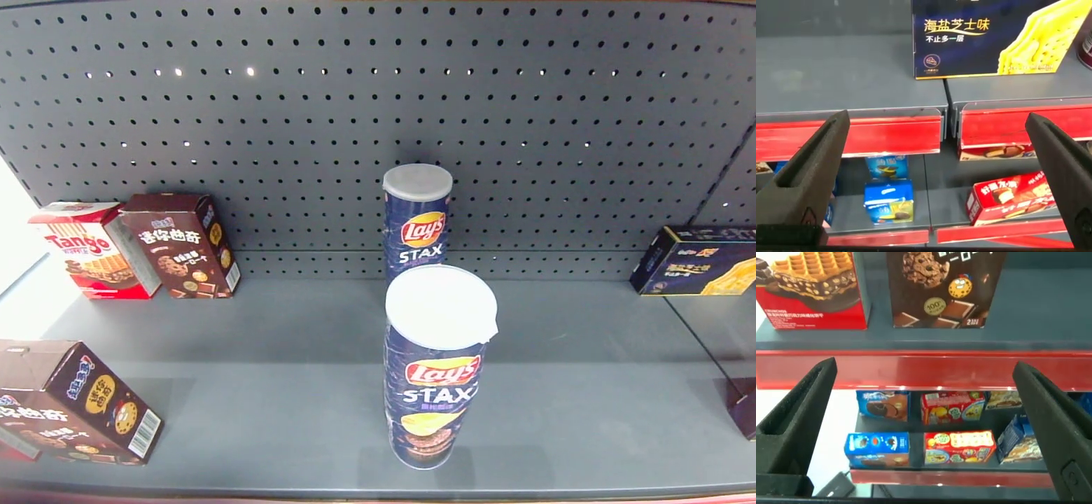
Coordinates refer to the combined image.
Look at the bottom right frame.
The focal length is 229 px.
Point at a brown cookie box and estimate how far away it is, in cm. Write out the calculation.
Location: (945, 287)
Edges: (890, 290), (995, 290)
Span in the image = 995 - 890 = 105 px
Actual span ≈ 8.2 cm
Depth = focal length * actual span / span in the image = 229 * 8.2 / 105 = 17.9 cm
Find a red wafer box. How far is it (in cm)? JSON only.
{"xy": [805, 287], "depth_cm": 17.5}
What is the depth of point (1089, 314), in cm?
21.8
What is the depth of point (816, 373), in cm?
10.9
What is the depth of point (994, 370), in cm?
20.0
